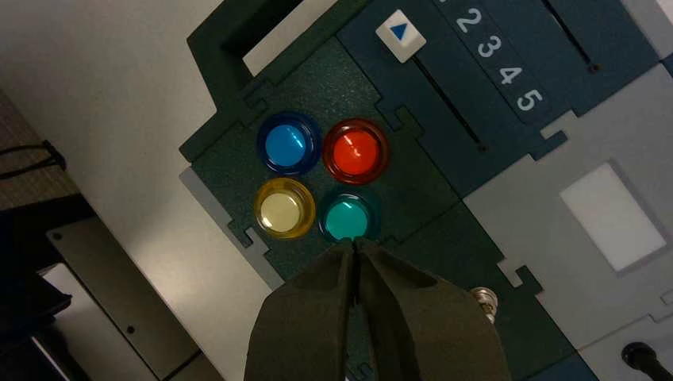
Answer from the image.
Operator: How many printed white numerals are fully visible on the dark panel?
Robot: Four
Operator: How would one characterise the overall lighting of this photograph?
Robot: Rather dim and uneven
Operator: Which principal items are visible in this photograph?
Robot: Round coloured buttons, a numbered slider panel, interlocking panels, gripper fingers and a pale tabletop
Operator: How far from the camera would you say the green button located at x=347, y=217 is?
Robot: That's 6.5 in.
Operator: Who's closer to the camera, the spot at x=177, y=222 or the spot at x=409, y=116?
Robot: That would be the spot at x=409, y=116.
